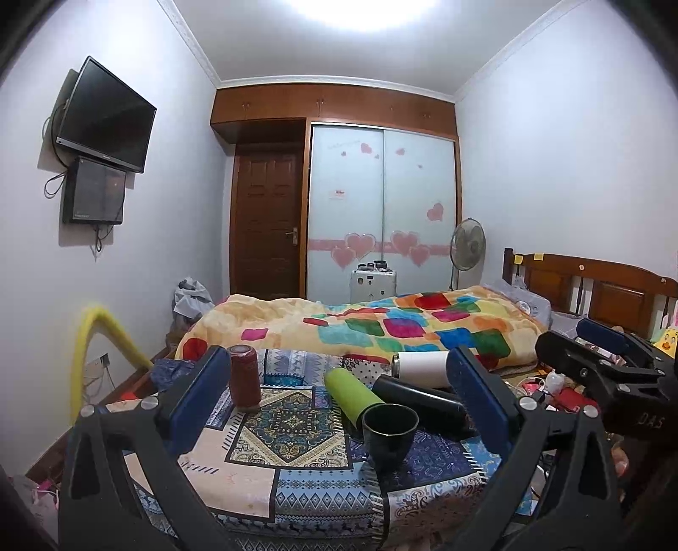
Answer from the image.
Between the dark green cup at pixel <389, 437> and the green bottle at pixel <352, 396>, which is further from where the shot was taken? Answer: green bottle
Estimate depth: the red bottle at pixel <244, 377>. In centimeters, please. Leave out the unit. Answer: 40.0
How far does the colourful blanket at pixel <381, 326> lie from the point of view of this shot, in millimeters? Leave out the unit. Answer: 985
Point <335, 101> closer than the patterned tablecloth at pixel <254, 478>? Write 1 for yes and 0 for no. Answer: 0
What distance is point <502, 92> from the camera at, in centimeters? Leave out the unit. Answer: 141.0
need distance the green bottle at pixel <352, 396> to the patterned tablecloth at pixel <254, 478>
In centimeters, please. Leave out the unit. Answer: 21.2
